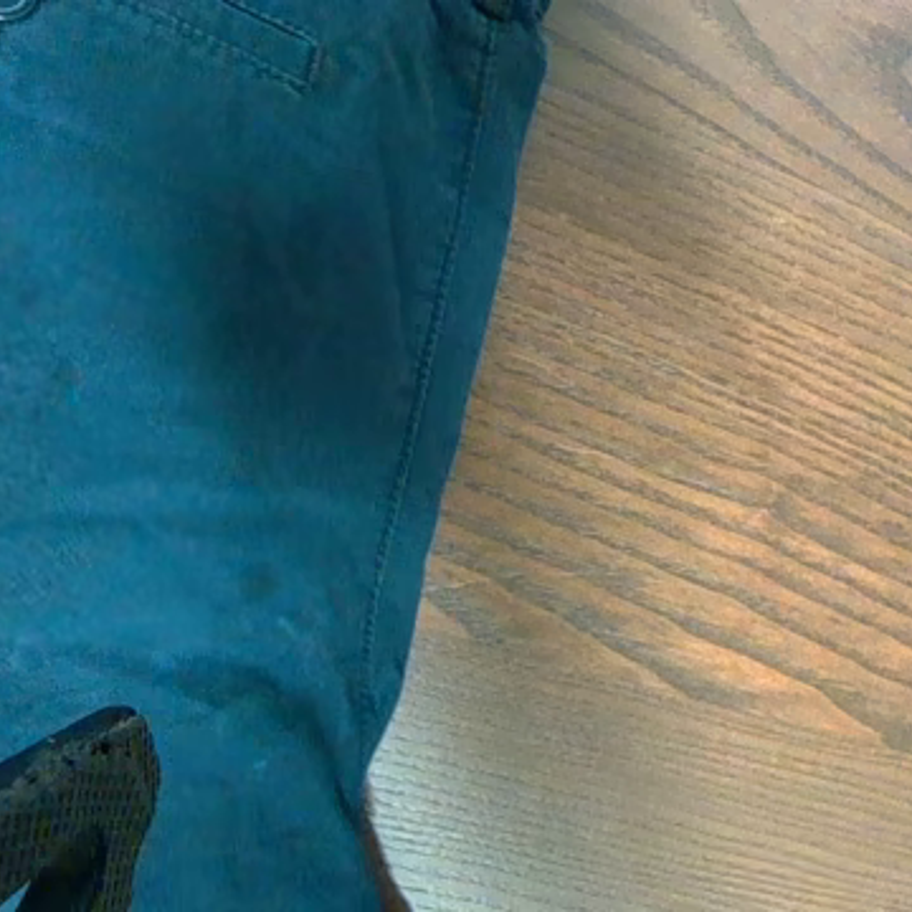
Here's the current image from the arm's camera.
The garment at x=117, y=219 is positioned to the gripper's left.
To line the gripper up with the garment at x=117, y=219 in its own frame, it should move 0.099 m left and 0.038 m up.
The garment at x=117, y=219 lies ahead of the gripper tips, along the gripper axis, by 0.123 m.
